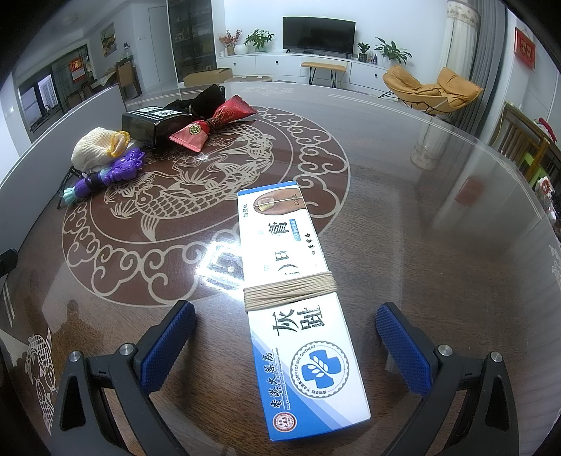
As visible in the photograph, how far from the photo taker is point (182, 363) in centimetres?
10.2

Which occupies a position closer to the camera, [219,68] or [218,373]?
[218,373]

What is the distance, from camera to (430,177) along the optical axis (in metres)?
0.205

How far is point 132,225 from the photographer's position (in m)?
0.162

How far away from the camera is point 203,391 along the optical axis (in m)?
0.093

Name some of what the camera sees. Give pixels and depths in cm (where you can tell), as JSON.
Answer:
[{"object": "black box", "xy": [151, 123], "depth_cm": 19.4}, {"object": "glass-topped table", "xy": [421, 210]}, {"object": "red packet", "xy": [210, 123], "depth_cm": 23.5}, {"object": "black cloth", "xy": [207, 98], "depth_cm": 23.9}]

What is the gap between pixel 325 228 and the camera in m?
0.159

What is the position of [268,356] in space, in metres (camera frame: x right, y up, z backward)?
(-0.006, -0.048, -0.082)

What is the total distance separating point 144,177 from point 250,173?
0.419ft

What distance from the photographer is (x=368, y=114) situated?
0.307 meters

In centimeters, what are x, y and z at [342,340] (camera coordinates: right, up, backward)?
(2.5, -4.2, -8.5)

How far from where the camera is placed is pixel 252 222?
0.126 metres

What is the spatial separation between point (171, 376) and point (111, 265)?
107mm

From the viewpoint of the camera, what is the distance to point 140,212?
0.172 metres

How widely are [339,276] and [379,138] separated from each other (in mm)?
220

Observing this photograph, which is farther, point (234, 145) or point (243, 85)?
point (243, 85)

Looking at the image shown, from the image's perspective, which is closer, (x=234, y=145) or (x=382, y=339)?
(x=382, y=339)

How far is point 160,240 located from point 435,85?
96.68 inches
